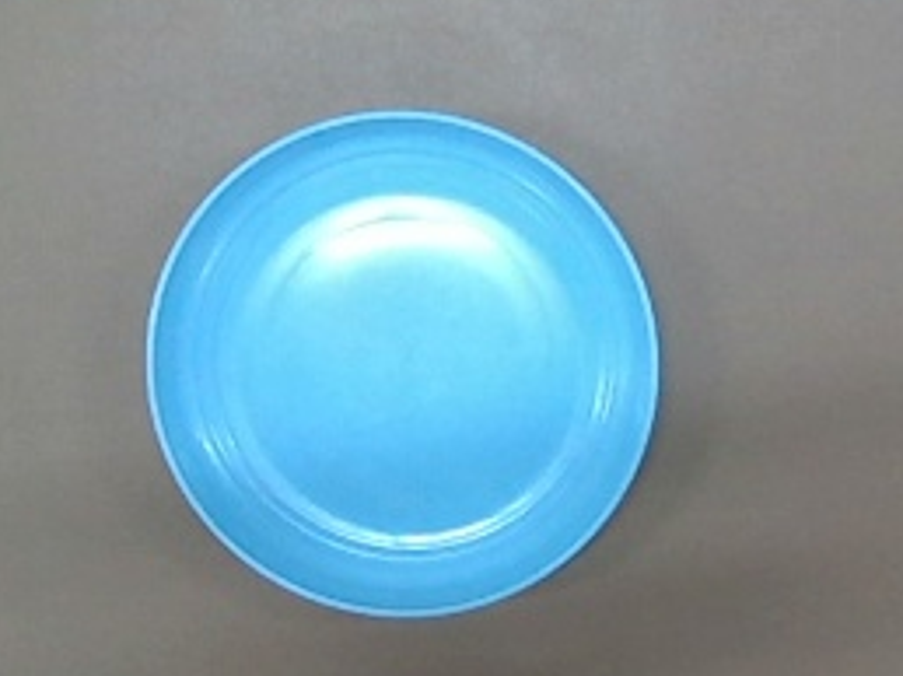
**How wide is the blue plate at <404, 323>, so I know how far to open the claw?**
19.6 cm.

